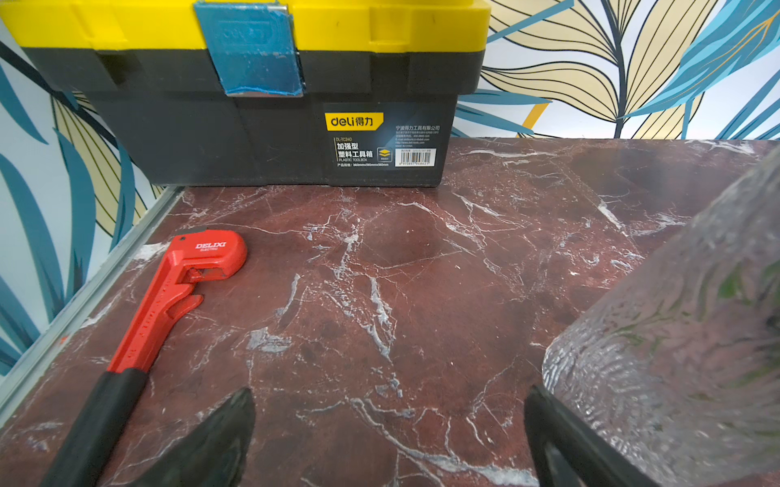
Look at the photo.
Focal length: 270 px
**Question:** I need the approach-axis distance from the fingertips to the red wrench. Answer in metres. Use a full sentence.
**Answer:** Ignoring sideways offset, the red wrench is ahead of the fingertips along the gripper's pointing direction by 0.128 m.

**Question:** The red wrench sits on which side of the fingers, left or right? Use a full sentence.
**Answer:** The side of the gripper that the red wrench is on is the left.

